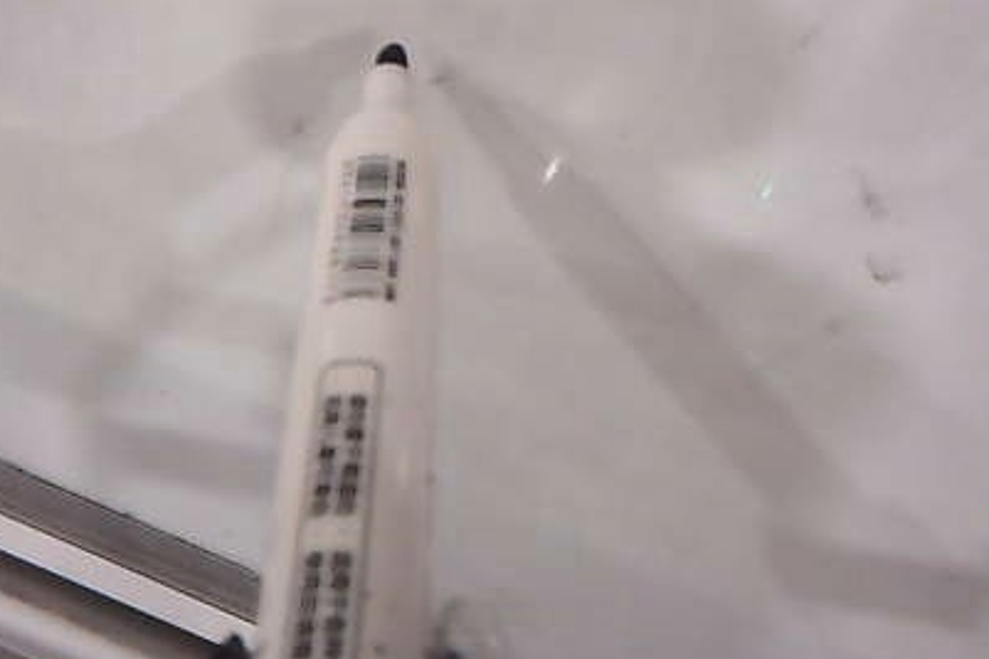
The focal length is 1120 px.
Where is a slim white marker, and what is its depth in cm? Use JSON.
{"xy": [344, 623], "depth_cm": 9.5}
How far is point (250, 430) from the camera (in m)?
0.246
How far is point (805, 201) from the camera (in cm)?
17.7
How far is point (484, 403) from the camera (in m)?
0.222
